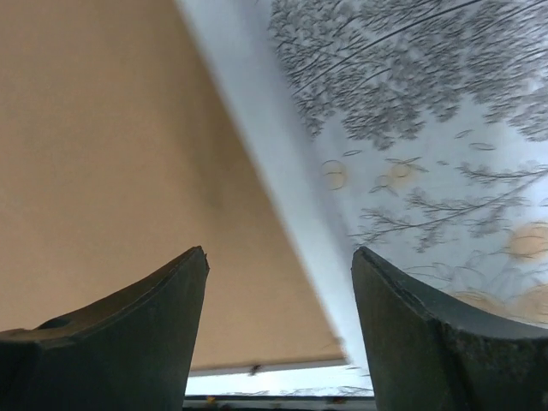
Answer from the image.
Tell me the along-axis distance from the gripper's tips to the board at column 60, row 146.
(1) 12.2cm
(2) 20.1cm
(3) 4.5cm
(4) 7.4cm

(4) 7.4cm

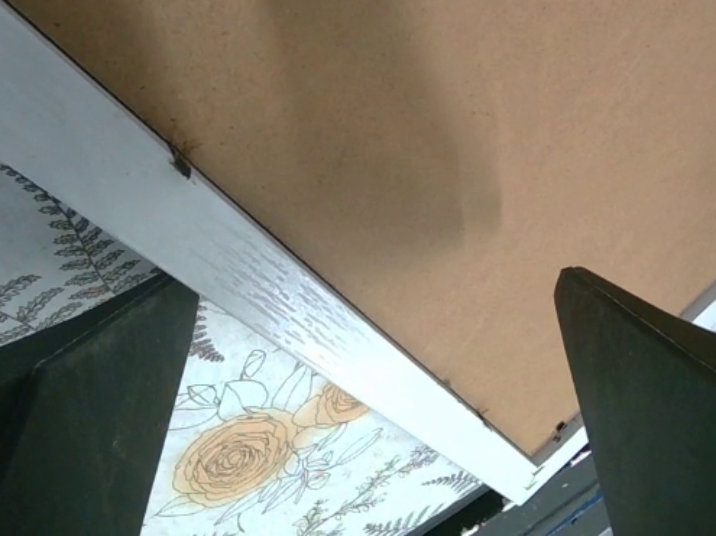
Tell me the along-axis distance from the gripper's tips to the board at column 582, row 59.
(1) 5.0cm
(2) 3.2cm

(1) 5.0cm

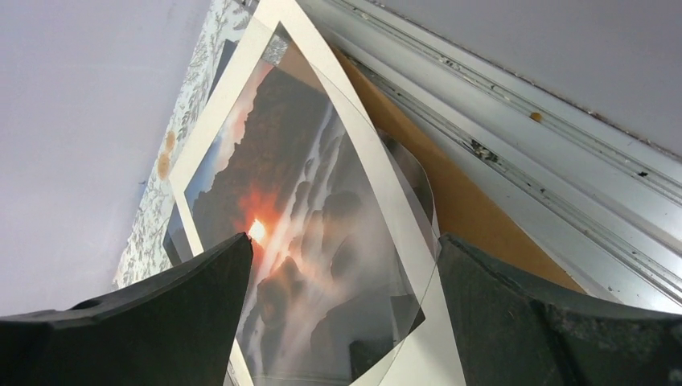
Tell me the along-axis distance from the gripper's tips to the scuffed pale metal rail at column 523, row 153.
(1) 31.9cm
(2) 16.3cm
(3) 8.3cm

(3) 8.3cm

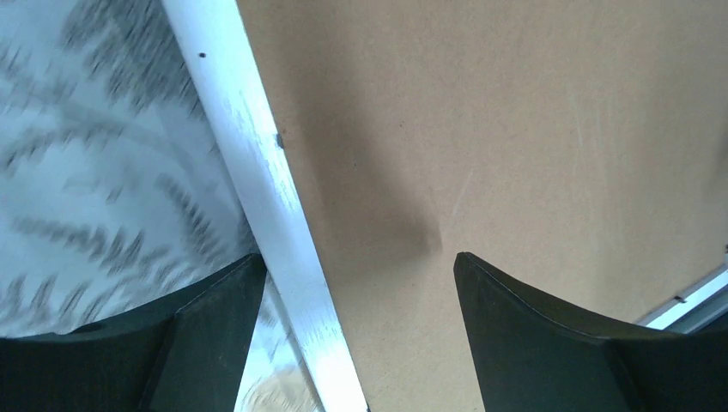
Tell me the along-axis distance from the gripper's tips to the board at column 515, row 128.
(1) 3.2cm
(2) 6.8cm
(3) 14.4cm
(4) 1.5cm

(2) 6.8cm

